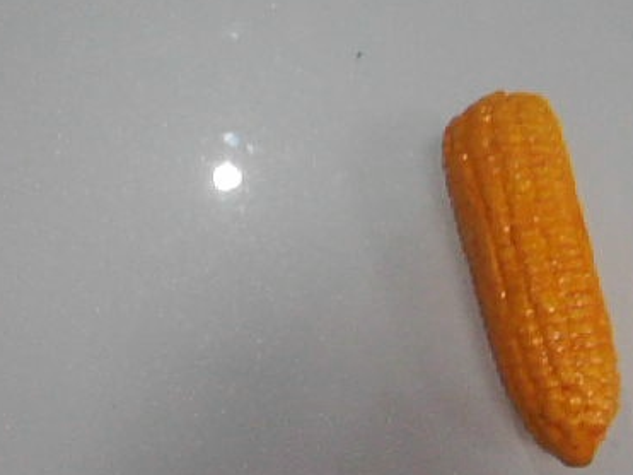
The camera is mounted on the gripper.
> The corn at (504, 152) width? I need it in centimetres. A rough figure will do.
About 4 centimetres, judging by the image.
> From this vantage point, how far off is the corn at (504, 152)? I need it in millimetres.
Maybe 291 millimetres.
